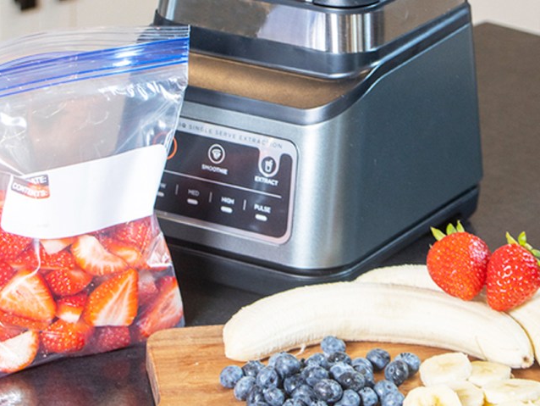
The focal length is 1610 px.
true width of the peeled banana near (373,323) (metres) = 0.033
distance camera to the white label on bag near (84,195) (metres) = 0.951
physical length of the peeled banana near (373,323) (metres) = 0.178
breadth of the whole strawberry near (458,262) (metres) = 0.039
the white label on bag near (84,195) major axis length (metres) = 0.098
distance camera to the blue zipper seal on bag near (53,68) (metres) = 0.954
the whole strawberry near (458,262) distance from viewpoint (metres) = 0.994
